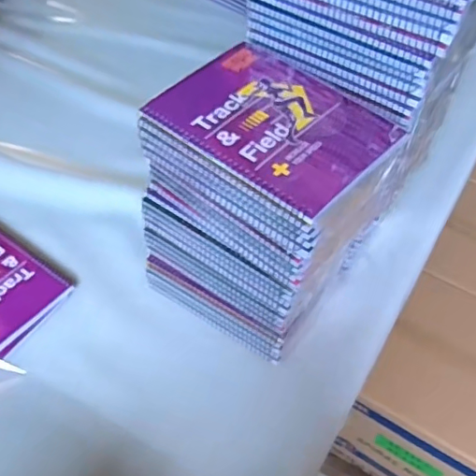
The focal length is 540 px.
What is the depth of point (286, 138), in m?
0.485
